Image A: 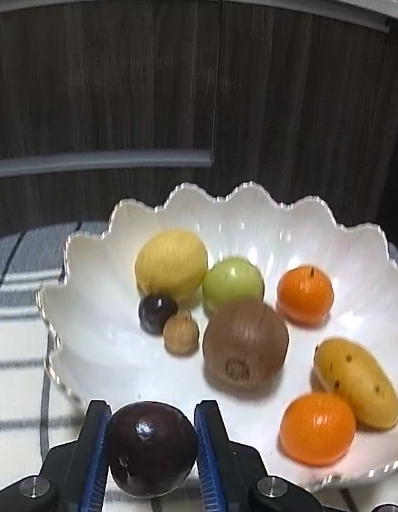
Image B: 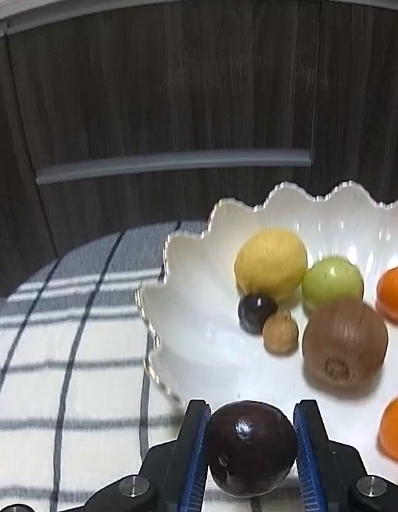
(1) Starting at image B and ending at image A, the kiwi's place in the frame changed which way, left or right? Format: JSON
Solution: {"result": "left"}
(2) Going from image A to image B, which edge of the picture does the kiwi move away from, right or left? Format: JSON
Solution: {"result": "left"}
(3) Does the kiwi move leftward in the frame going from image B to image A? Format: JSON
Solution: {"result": "yes"}
